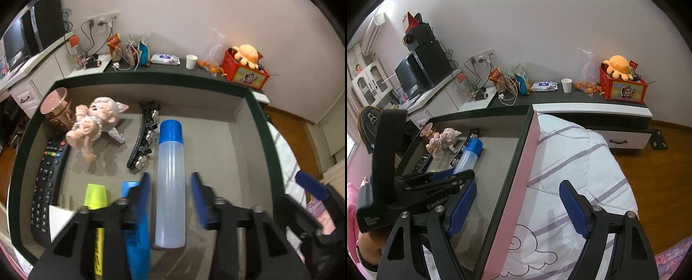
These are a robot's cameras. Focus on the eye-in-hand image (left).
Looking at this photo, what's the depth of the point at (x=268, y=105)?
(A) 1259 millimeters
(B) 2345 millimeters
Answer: A
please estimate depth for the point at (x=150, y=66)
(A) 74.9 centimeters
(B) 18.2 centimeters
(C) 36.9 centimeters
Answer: A
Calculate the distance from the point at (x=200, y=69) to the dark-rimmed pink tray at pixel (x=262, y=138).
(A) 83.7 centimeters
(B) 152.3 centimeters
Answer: A
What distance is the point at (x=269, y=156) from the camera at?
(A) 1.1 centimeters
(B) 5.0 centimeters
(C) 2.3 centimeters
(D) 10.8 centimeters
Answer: D
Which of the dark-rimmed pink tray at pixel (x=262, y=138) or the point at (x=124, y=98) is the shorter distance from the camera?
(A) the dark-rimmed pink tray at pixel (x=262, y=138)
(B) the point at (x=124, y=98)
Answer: A
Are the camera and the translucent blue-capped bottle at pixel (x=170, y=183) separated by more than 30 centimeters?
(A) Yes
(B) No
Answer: B
